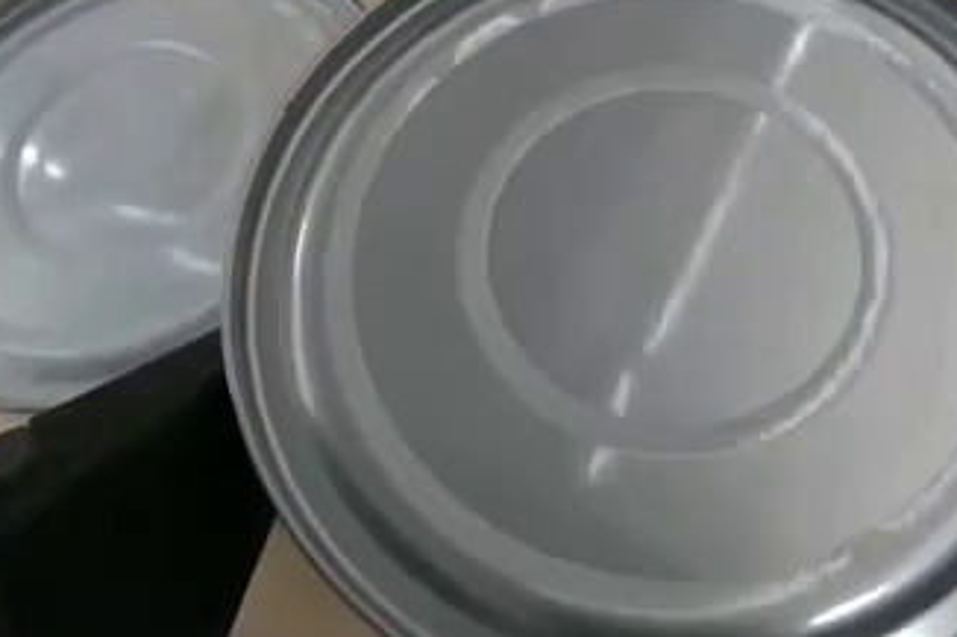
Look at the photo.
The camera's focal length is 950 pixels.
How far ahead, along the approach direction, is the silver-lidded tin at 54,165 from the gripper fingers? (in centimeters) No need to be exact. Looks like 4 centimeters.
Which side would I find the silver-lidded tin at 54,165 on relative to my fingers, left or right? I'm going with left.
